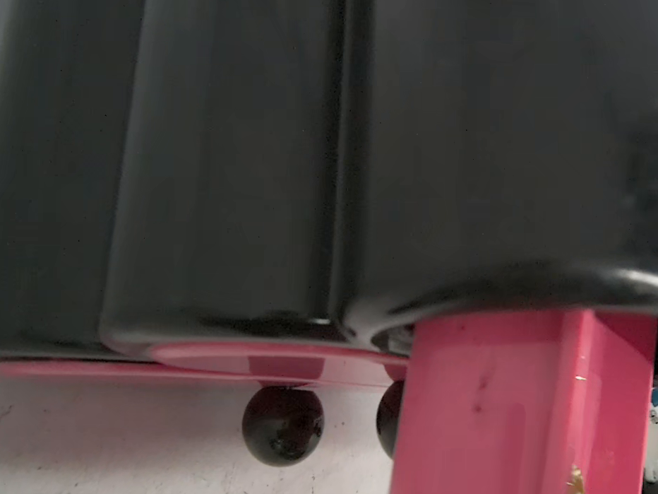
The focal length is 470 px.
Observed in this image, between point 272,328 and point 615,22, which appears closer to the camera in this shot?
point 615,22

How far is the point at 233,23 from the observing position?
0.289ft

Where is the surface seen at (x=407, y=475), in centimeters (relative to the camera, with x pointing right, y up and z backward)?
(1.1, -3.1, -6.5)

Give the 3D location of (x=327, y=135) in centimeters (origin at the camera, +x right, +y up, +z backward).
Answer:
(0.1, 1.6, -8.0)

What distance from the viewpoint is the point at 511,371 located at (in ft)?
0.192

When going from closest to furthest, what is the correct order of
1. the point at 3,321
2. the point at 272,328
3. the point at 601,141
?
the point at 601,141
the point at 272,328
the point at 3,321

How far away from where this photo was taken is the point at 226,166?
83 millimetres

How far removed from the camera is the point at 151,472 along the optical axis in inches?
7.14

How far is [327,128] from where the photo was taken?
81 millimetres

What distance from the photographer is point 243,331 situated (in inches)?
3.05

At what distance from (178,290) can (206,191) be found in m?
0.015

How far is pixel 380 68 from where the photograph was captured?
6.9cm

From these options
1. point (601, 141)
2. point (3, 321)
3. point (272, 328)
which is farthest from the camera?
point (3, 321)

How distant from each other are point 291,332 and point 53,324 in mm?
58

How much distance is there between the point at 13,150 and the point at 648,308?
0.125 meters

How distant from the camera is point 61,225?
11.3 centimetres

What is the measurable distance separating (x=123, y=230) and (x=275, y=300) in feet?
0.103

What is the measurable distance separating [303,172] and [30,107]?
7.2 centimetres

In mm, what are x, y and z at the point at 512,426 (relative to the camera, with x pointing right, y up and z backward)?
(24, -22, -57)

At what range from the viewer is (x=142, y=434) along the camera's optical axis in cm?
18.2

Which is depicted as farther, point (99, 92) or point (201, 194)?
point (99, 92)

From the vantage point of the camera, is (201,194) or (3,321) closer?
(201,194)

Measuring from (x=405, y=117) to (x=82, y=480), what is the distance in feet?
0.520
